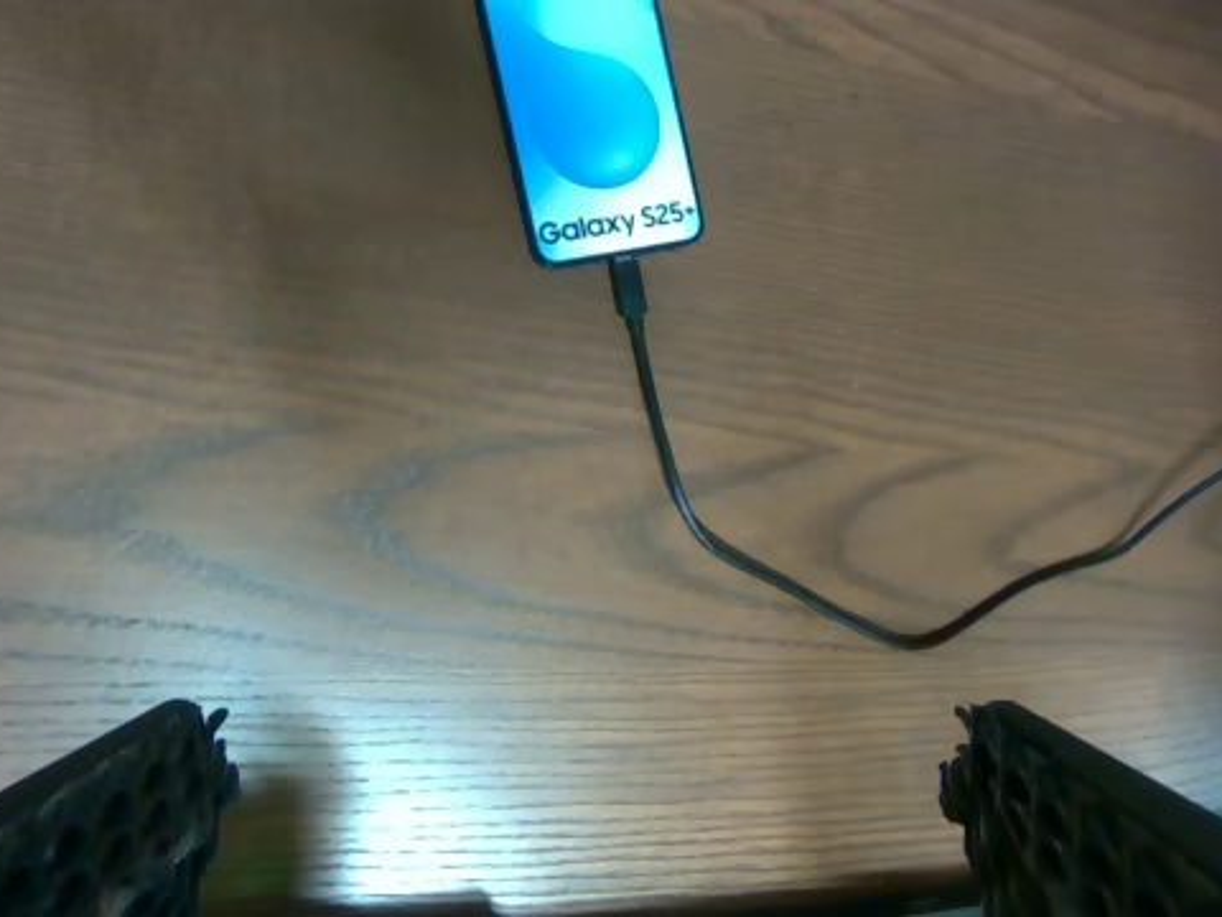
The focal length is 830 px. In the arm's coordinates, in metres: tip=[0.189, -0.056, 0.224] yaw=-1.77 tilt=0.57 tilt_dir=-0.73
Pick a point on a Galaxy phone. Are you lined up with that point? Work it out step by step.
Galaxy phone: at (576, 49)
Going straight down, the gripper lands at: (387, 563)
Gap right in the picture ~ 0.071 m
Gap up in the picture ~ 0.206 m
Picture right, in the arm's axes = (cos(yaw), sin(yaw)) = (cos(-1.77), sin(-1.77)) = (-0.198, -0.980)
Picture up, in the arm's axes = (-sin(yaw), cos(yaw)) = (0.980, -0.198)
Move = gap right * picture right + gap up * picture up = 0.071 * (-0.198, -0.980) + 0.206 * (0.980, -0.198) = (0.188, -0.110) m
Target = tip + move = (0.189, -0.056) + (0.188, -0.110) = (0.377, -0.166) m
Length of the move = sqrt(0.188**2 + (-0.110)**2) = 0.218 m
Lined up (within 0.02 m)? 0.218 >= 0.02, so no
